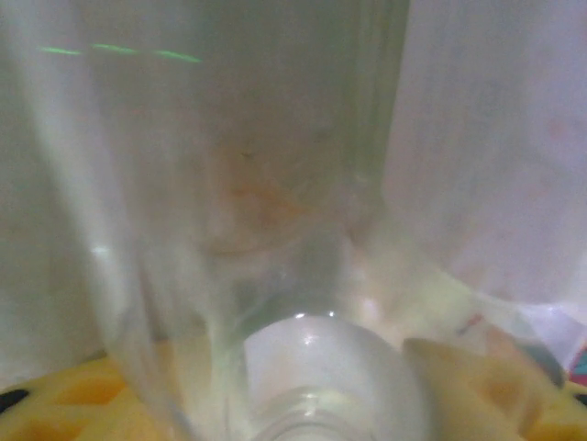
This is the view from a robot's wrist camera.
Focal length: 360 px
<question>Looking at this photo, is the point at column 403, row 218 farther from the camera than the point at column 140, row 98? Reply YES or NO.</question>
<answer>YES</answer>
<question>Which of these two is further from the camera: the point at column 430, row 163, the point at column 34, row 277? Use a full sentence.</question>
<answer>Of the point at column 430, row 163 and the point at column 34, row 277, the one sitting further away is the point at column 430, row 163.</answer>
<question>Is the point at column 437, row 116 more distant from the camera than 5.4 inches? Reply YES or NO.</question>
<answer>NO</answer>
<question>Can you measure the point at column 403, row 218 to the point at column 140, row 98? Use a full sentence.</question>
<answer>In the real scene, the point at column 403, row 218 and the point at column 140, row 98 are separated by 3.2 inches, point to point.</answer>
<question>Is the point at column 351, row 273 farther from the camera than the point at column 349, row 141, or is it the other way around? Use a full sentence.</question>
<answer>Of the point at column 351, row 273 and the point at column 349, row 141, the more distant from the viewpoint is the point at column 351, row 273.</answer>
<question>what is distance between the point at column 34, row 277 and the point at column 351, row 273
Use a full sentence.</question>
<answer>Measured point to point, the point at column 34, row 277 and the point at column 351, row 273 are 3.1 inches apart.</answer>
